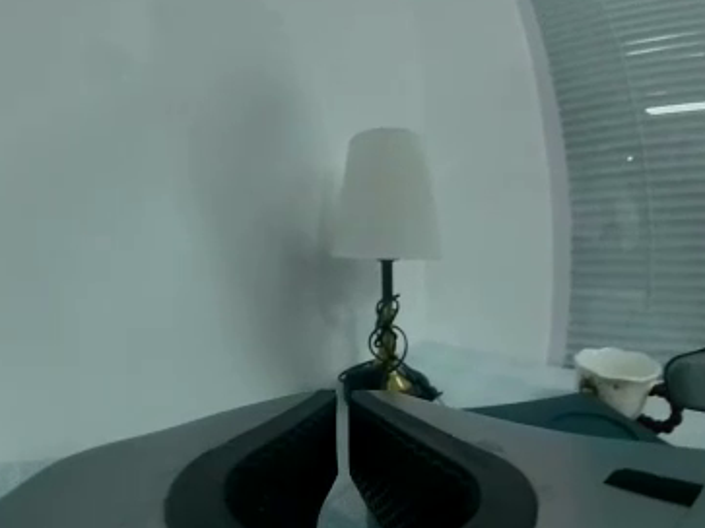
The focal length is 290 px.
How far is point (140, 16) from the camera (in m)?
0.26
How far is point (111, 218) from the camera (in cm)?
26.0
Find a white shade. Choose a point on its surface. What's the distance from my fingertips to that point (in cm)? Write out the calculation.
Where the fingertips would meet: pixel (354, 383), depth ≈ 11.0 cm
White shade: pixel (387, 214), depth ≈ 35.1 cm
Forward = object depth − fingertip depth = 35.1 − 11.0 = 24.1 cm
Right of the fingertips ≈ 5.7 cm
Down from the fingertips ≈ -9.6 cm
Distance = √(forward² + right² + down²) = √(24.1² + 5.7² + (-9.6)²) = 26.6 cm
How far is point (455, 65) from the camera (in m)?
0.59
